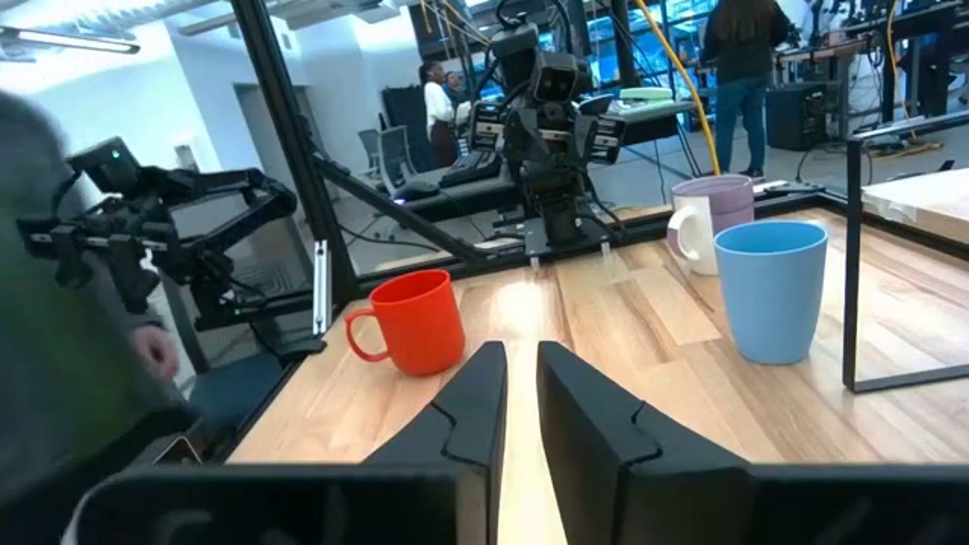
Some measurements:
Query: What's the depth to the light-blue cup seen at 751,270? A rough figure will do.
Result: about 37 centimeters
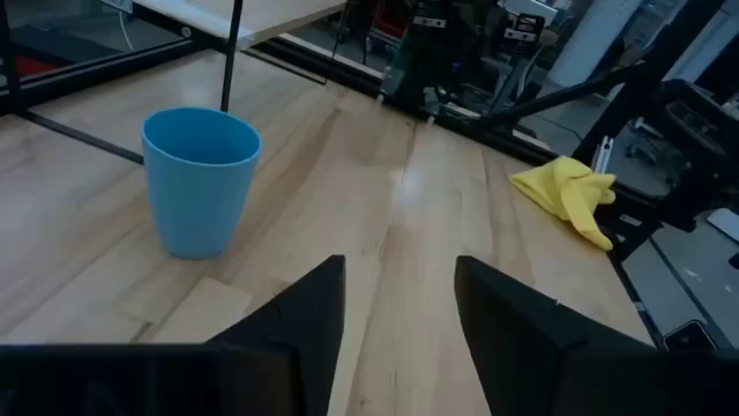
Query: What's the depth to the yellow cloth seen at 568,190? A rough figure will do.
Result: about 59 centimeters
